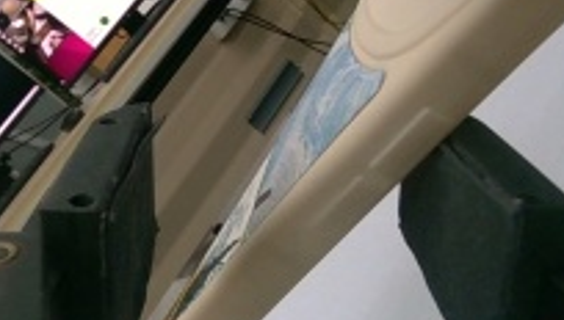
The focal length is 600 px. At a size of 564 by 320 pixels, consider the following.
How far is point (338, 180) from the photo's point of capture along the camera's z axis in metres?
0.093

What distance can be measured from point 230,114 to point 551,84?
4.055 feet

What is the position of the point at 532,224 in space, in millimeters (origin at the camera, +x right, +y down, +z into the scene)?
(27, 7, 70)

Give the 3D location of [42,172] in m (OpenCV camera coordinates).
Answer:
(-0.586, 0.031, 1.419)

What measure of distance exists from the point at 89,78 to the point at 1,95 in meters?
0.263

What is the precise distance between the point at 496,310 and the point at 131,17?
5.997 feet

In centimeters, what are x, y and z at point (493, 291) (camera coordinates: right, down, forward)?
(2.5, 1.5, 7.6)

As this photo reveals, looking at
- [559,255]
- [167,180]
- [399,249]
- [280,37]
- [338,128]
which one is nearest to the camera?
[559,255]

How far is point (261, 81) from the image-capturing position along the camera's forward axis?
158.5 cm

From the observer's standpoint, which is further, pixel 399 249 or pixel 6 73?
pixel 6 73

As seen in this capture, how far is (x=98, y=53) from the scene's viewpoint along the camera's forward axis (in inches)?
67.86

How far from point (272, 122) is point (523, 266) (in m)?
1.545

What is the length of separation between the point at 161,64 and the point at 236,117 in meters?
0.433

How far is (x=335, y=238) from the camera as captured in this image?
0.326 ft

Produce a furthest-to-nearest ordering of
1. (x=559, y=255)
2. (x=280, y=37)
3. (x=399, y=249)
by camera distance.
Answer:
(x=280, y=37) → (x=399, y=249) → (x=559, y=255)

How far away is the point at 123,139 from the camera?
0.310 ft

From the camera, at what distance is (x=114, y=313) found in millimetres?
80

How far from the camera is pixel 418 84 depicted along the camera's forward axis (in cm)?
8.4

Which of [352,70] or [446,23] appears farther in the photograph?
[352,70]

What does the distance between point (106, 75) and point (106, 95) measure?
9.03 inches

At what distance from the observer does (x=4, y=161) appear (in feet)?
5.873

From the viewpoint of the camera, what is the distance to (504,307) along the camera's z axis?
7.5 cm

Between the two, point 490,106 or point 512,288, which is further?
point 490,106
